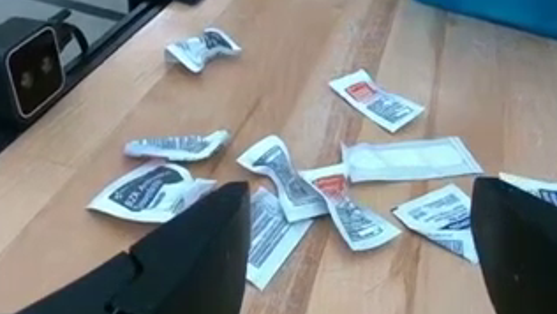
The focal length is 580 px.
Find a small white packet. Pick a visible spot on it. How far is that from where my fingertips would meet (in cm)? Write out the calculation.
Where the fingertips would meet: at (362, 198), depth: about 10.9 cm
Small white packet: at (378, 103), depth: about 40.0 cm
Ahead = object depth - fingertip depth = 40.0 - 10.9 = 29.1 cm
Right of the fingertips: about 3.9 cm
Down from the fingertips: about -1.6 cm
Straight-line distance = sqrt(ahead^2 + right^2 + down^2) = sqrt(29.1^2 + 3.9^2 + (-1.6)^2) = 29.4 cm
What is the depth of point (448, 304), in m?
0.269
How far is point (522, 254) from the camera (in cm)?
8.6
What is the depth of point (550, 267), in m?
0.078
